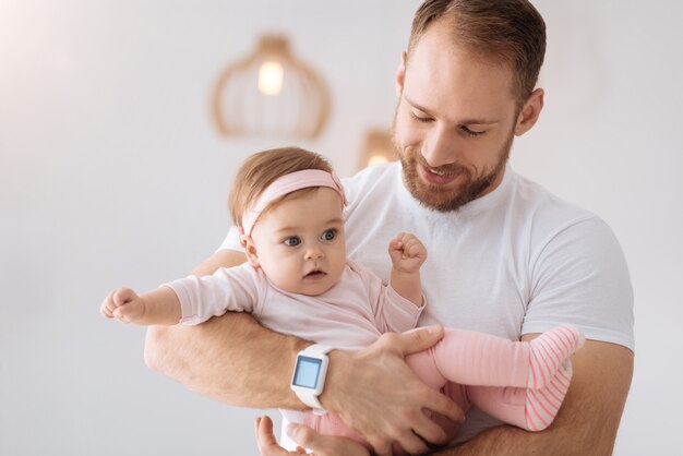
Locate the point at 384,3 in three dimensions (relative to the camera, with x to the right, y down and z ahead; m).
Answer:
(0.18, -0.95, 3.49)

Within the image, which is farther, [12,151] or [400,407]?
[12,151]

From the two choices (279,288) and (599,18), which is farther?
(599,18)

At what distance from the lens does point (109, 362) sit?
11.6ft

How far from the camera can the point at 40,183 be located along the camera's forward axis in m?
3.46

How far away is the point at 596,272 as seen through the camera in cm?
185

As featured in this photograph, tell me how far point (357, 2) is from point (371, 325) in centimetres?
205

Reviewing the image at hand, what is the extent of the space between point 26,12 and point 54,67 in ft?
0.80

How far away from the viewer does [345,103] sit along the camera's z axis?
3.55 metres

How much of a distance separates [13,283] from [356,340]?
2.19m

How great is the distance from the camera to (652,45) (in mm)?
3234

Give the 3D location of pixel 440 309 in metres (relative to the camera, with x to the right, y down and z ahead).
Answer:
(0.23, 0.19, 1.95)

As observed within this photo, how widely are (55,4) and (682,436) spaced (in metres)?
3.05

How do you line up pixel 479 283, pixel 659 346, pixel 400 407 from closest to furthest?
pixel 400 407 < pixel 479 283 < pixel 659 346

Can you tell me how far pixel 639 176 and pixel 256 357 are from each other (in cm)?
208

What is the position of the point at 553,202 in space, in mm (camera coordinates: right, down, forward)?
(527, -64, 2037)

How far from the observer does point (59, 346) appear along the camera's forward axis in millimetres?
3514

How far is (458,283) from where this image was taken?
1967mm

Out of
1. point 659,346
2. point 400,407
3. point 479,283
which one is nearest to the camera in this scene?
point 400,407

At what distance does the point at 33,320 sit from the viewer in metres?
3.49

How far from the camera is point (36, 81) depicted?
11.3 ft

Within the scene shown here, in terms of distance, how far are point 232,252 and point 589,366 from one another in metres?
0.89
